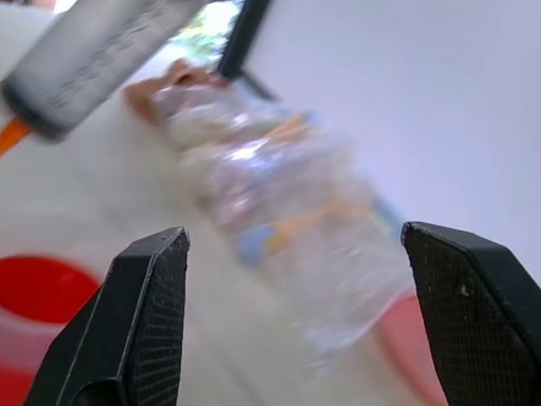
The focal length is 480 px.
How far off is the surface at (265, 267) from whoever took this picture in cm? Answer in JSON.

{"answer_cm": 46.8}

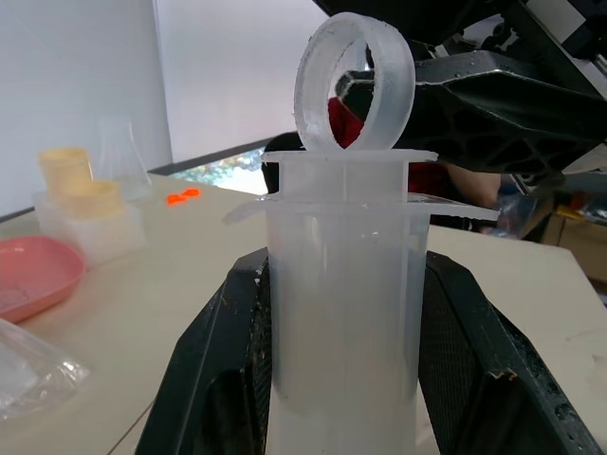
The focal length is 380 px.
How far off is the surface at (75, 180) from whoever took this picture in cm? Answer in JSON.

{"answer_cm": 45.8}

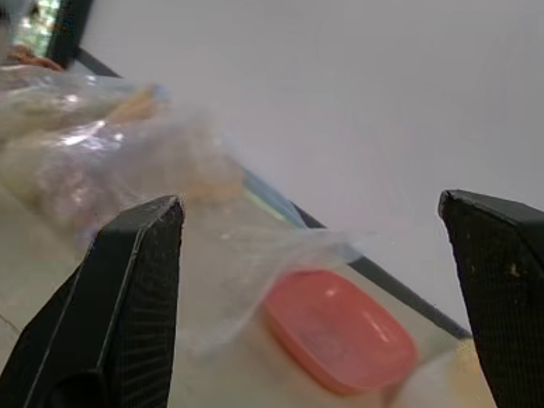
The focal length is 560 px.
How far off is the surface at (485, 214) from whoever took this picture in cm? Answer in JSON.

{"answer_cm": 8.4}

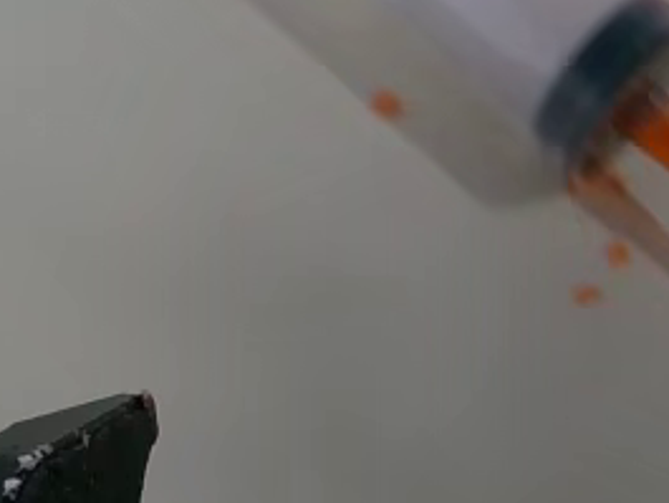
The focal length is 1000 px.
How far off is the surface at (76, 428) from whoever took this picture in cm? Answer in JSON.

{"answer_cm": 8.5}

